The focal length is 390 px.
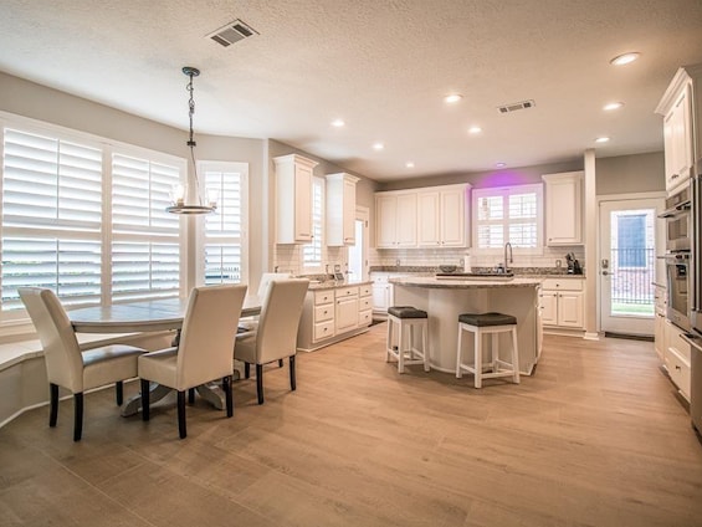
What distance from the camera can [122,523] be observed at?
5.77 feet

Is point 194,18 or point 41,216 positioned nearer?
point 194,18

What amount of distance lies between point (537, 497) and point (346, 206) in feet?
15.6

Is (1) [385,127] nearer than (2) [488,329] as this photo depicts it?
No

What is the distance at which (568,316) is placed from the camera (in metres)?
5.74

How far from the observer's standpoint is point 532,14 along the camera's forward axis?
250cm

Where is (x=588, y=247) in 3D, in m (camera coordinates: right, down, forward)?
(3.34, -0.22, 5.47)

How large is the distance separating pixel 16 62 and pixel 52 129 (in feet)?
1.92

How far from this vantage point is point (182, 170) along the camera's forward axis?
4636 millimetres

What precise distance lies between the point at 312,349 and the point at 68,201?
300 cm

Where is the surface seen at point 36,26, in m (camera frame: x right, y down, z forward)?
(-2.15, -1.62, 2.62)

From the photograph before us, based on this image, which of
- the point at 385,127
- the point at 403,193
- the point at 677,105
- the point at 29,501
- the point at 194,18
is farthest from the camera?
the point at 403,193

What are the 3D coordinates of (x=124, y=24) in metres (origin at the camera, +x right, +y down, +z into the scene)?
(-1.52, -1.61, 2.58)

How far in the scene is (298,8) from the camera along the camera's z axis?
243 cm

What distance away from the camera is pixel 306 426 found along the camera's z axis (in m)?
2.73

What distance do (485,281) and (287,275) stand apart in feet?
7.13

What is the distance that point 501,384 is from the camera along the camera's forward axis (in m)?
3.58

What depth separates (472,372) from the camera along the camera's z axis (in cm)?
371

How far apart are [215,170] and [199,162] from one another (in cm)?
21

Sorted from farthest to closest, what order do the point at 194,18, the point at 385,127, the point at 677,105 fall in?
the point at 385,127
the point at 677,105
the point at 194,18

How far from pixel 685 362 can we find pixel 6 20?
5.38m

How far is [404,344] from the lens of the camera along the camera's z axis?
13.7 feet

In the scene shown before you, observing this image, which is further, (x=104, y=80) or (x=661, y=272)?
(x=661, y=272)
